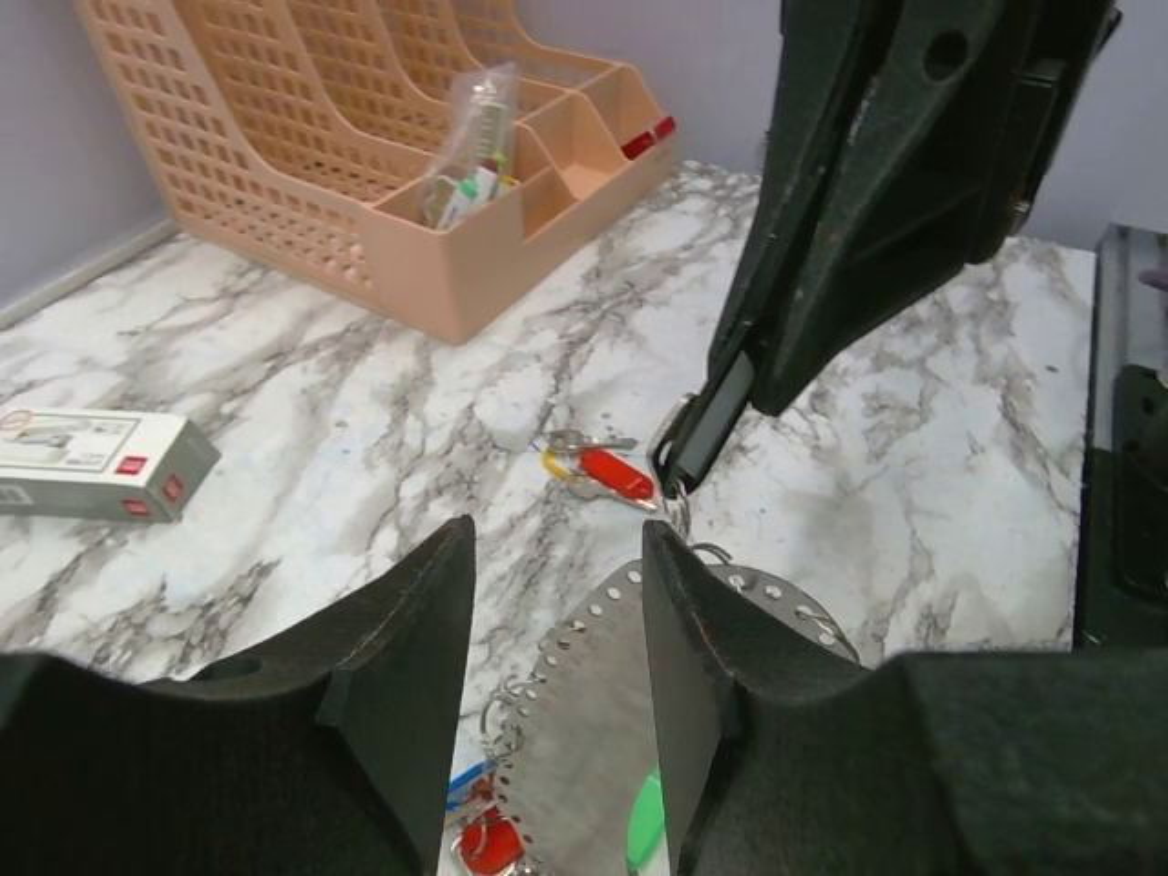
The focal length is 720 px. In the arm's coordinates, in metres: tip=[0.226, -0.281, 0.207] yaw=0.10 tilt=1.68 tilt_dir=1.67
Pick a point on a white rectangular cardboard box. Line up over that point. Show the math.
White rectangular cardboard box: pixel (70, 464)
Going straight down, the gripper lands at: (578, 830)
Offset right in the image: about -0.272 m
Offset up in the image: about 0.171 m
Image right, in the arm's axes = (cos(yaw), sin(yaw)) = (cos(0.10), sin(0.10)) = (0.995, 0.100)
Image up, in the arm's axes = (-sin(yaw), cos(yaw)) = (-0.100, 0.995)
Move = offset right * image right + offset up * image up = -0.272 * (0.995, 0.100) + 0.171 * (-0.100, 0.995) = (-0.288, 0.143) m
Target = tip + move = (0.226, -0.281) + (-0.288, 0.143) = (-0.062, -0.138) m
Length of the move = sqrt((-0.288)^2 + 0.143^2) = 0.322 m
Lined up to begin with (within 0.02 m)? 0.322 >= 0.02, so no
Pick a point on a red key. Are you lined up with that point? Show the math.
Red key: pixel (610, 469)
Going straight down, the gripper lands at: (578, 830)
Offset right in the image: about 0.016 m
Offset up in the image: about 0.196 m
Image right, in the arm's axes = (cos(yaw), sin(yaw)) = (cos(0.10), sin(0.10)) = (0.995, 0.100)
Image up, in the arm's axes = (-sin(yaw), cos(yaw)) = (-0.100, 0.995)
Move = offset right * image right + offset up * image up = 0.016 * (0.995, 0.100) + 0.196 * (-0.100, 0.995) = (-0.004, 0.197) m
Target = tip + move = (0.226, -0.281) + (-0.004, 0.197) = (0.222, -0.084) m
Length of the move = sqrt((-0.004)^2 + 0.197^2) = 0.197 m
Lined up (within 0.02 m)? 0.197 >= 0.02, so no
